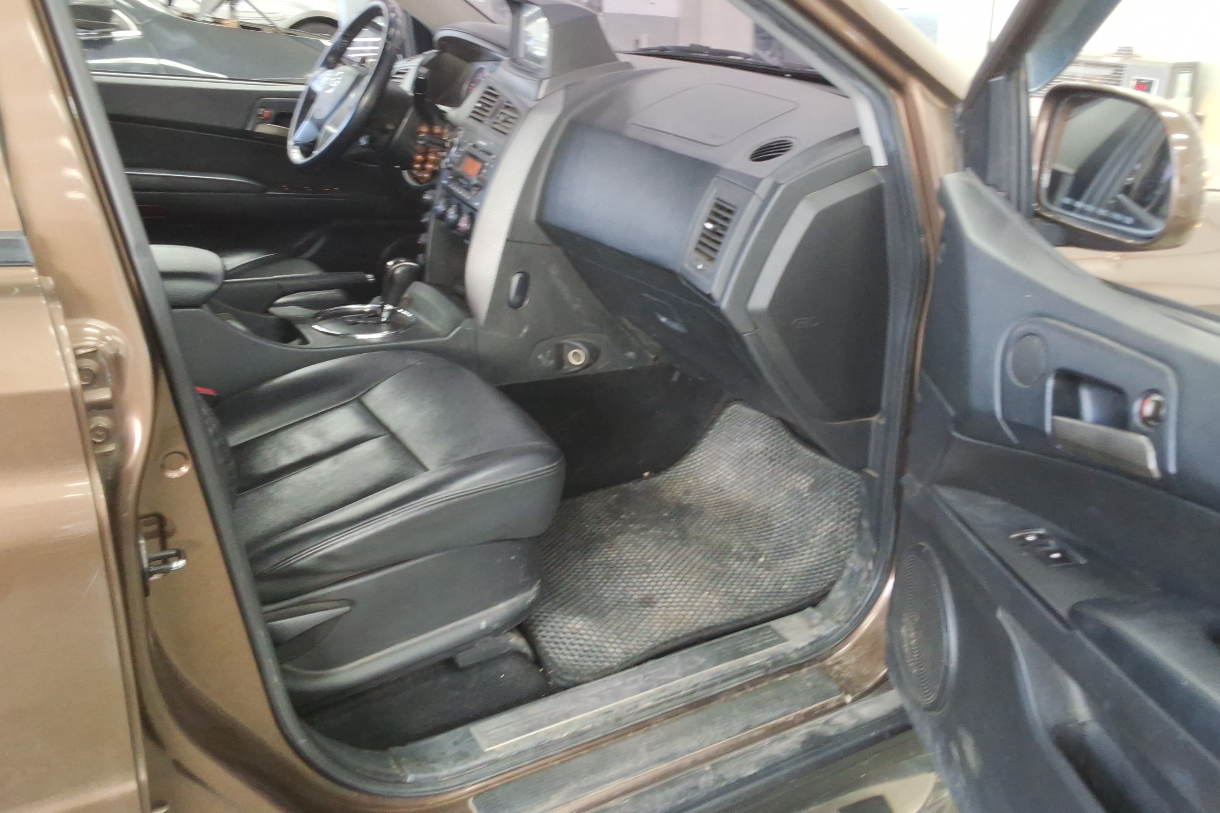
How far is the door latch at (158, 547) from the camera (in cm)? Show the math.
Endpoints: (140, 517), (168, 574)
True size ≈ 6.5 cm
Apparent size = √((168 − 140)² + (574 − 517)²) = 64 px
Focal length ≈ 1100 px
Distance = focal length × true size / apparent size = 1100 × 6.5 / 64 = 111.7 cm
